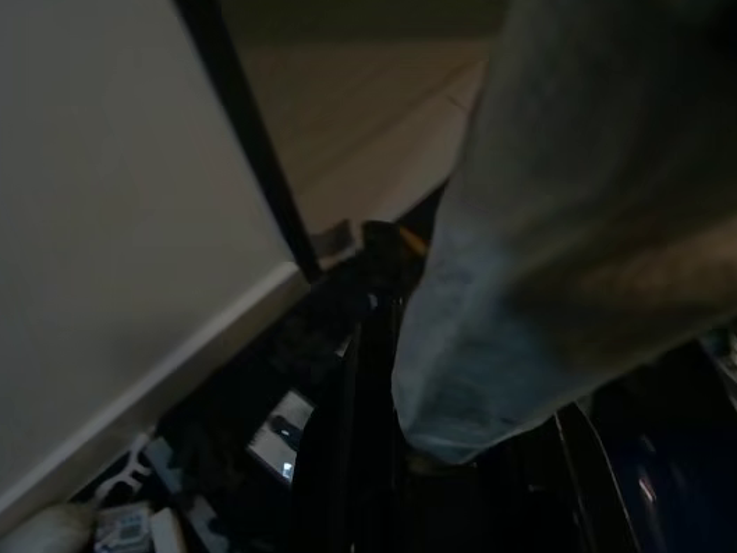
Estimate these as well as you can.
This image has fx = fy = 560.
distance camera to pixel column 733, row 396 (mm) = 532
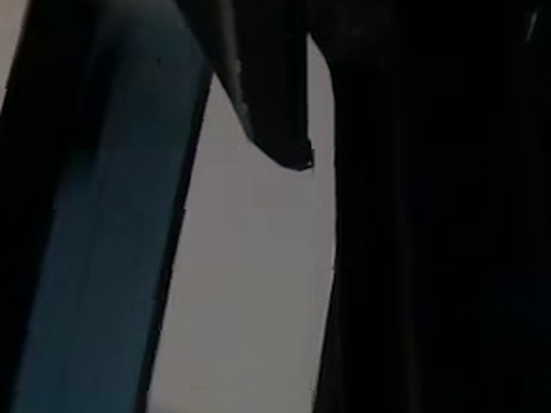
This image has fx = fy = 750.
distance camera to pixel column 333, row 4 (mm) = 67
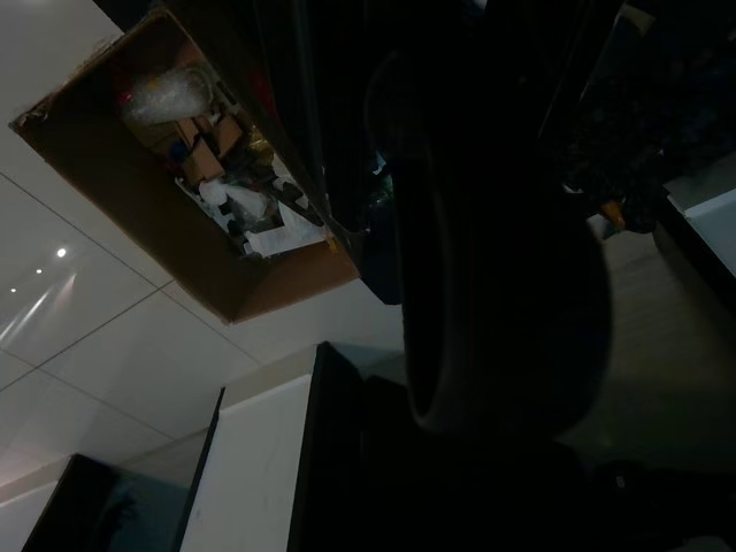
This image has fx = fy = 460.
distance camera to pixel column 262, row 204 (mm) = 534
